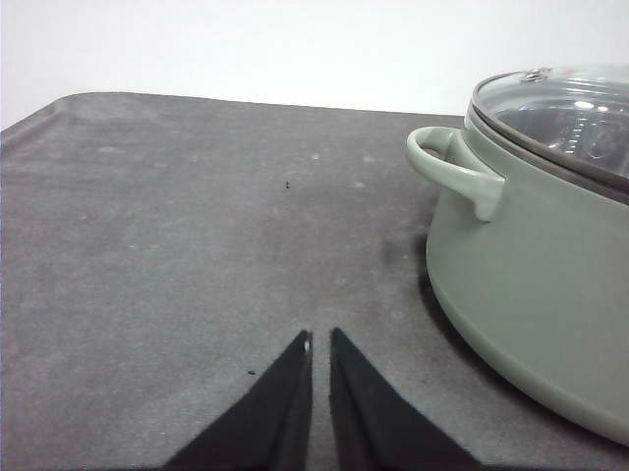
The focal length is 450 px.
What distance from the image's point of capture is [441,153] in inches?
11.11

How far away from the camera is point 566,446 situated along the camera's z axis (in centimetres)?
23.6

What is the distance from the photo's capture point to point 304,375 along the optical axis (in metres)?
0.101

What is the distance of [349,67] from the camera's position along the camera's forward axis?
69.4cm

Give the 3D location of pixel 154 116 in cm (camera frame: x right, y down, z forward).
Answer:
(-24.2, -16.7, 63.1)

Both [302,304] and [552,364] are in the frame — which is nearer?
[552,364]

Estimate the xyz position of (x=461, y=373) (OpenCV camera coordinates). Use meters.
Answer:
(0.082, 0.085, 0.275)

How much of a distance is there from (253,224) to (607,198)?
289 millimetres

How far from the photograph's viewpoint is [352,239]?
1.295 feet

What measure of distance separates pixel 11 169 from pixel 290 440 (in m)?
0.503

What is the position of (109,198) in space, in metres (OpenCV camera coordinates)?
(-0.205, -0.034, 0.423)

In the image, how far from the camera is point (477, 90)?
0.281m

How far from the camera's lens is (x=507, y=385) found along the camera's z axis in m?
0.270

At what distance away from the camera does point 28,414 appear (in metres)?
0.231

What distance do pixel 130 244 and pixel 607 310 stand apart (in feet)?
1.079

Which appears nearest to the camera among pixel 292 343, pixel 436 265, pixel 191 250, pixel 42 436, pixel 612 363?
pixel 292 343

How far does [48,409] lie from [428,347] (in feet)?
0.721

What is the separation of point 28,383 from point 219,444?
22.9 centimetres

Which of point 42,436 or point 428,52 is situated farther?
point 428,52

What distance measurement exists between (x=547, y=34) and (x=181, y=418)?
2.364ft

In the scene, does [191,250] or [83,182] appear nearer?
[191,250]

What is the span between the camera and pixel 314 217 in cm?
42.4

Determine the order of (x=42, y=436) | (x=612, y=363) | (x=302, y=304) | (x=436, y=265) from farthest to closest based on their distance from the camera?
(x=302, y=304) > (x=436, y=265) > (x=42, y=436) > (x=612, y=363)
